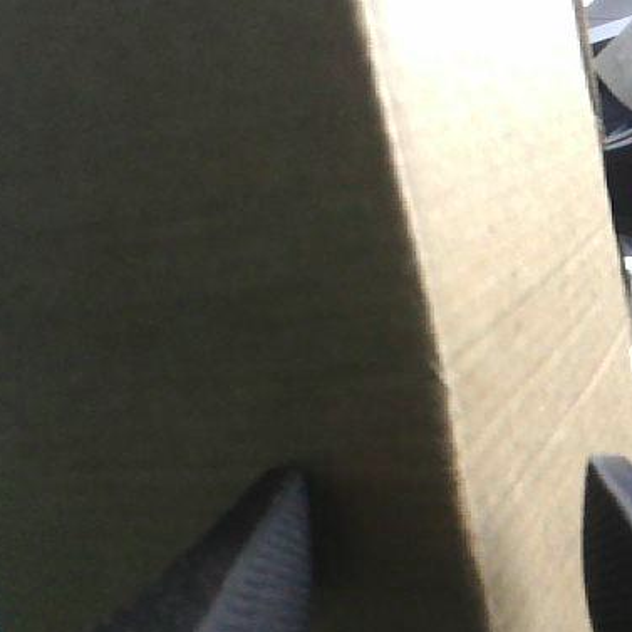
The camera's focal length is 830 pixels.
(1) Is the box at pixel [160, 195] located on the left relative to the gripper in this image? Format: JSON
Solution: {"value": true}
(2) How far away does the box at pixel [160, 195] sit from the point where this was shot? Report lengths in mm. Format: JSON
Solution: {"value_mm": 113}
